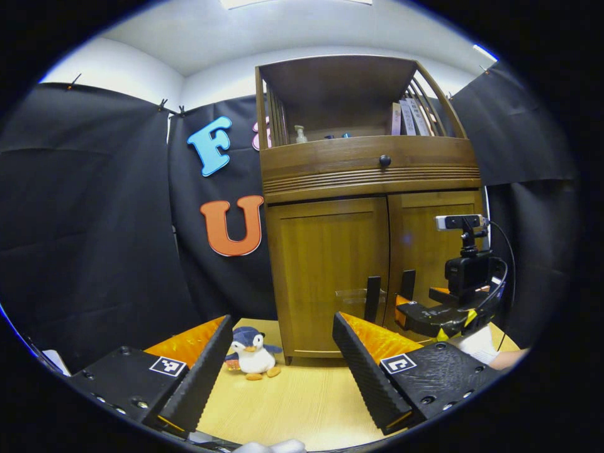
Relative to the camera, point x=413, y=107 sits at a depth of 21 in.
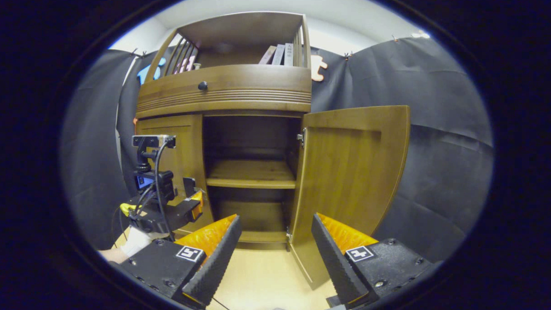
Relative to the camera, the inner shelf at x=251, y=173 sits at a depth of 19 in.
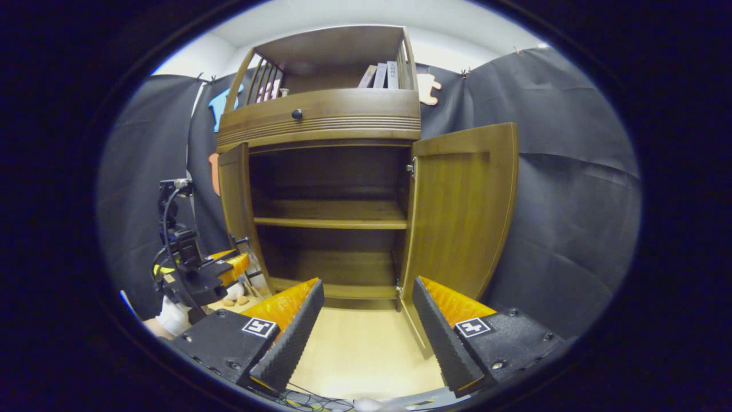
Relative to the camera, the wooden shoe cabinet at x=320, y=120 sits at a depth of 14 in.
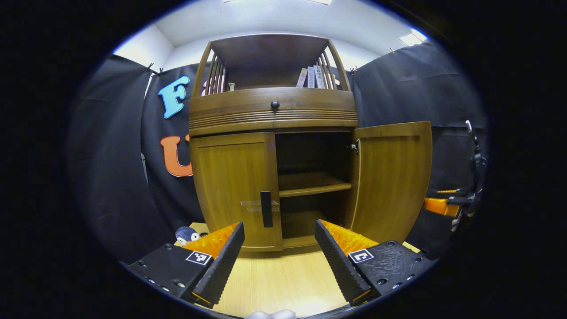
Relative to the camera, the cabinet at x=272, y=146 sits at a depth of 15 in.
